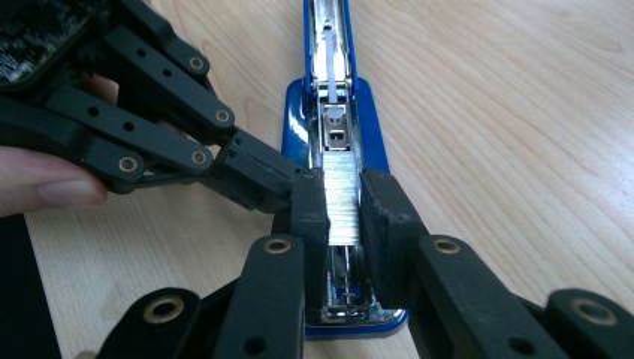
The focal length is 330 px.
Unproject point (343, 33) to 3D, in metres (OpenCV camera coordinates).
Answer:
(0.014, -0.077, 0.170)

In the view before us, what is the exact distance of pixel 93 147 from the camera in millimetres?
94

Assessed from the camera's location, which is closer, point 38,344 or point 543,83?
point 38,344

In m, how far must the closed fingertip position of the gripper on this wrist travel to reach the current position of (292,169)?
0.025

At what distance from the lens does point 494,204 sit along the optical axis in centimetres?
16.2

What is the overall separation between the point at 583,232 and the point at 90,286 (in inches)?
9.14

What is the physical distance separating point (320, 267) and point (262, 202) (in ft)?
0.178

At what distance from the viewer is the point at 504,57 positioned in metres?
0.207

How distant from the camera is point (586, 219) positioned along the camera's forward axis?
15.8cm

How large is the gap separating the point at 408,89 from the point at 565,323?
0.165 meters

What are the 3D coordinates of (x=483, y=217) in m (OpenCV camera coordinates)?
(0.082, 0.019, 0.159)

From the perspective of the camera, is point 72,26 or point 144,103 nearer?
point 72,26

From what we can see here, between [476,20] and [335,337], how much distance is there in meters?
0.222

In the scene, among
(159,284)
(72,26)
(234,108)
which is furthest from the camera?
(234,108)

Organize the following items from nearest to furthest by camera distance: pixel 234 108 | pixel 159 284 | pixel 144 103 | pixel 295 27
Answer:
pixel 144 103 → pixel 159 284 → pixel 234 108 → pixel 295 27

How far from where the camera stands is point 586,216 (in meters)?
0.159

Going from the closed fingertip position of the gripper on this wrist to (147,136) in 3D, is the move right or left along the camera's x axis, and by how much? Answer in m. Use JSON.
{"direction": "left", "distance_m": 0.063}

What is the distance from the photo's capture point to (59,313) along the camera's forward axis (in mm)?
141

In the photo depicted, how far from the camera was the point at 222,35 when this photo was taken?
218 mm

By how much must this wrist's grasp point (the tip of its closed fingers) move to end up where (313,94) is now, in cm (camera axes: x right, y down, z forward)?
(-1.0, -4.7, 4.3)

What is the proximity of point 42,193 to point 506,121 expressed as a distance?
21.2 cm

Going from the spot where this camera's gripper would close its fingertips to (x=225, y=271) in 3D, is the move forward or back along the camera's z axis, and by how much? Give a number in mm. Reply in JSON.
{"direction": "forward", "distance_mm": 36}

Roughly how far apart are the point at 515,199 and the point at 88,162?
7.10 inches

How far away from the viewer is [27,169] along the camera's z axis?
0.294 ft

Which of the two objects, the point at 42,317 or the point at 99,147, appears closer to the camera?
the point at 99,147

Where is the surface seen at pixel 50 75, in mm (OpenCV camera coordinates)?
(-76, -29, 92)

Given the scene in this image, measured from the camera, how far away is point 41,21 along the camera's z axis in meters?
0.088
